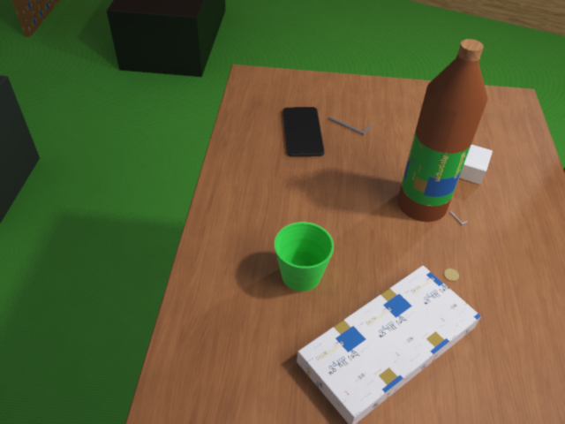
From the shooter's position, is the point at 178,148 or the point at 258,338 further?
the point at 178,148

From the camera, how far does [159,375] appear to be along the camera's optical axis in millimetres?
738

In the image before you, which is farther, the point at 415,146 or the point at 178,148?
the point at 178,148

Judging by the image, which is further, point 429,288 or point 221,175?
point 221,175

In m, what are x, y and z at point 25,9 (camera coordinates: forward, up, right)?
(2.958, 1.091, -1.386)

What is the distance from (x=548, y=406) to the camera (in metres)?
0.725

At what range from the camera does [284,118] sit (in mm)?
1112

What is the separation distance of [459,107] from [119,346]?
1.402 meters

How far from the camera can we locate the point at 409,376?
2.391ft

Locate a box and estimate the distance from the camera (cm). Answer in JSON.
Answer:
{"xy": [386, 343], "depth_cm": 74.7}

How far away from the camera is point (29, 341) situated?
178.5 centimetres

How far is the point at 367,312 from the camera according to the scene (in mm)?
779

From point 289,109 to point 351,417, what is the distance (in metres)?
0.651

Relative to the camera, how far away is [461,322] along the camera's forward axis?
2.533 ft

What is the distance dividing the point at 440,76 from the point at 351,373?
1.412ft

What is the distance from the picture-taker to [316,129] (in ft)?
3.580

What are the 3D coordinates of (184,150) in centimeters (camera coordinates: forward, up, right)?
(244.0, 27.3, -43.3)

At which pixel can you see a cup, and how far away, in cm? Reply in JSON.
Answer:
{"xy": [303, 253], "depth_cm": 86.5}

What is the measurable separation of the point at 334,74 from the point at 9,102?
1447mm
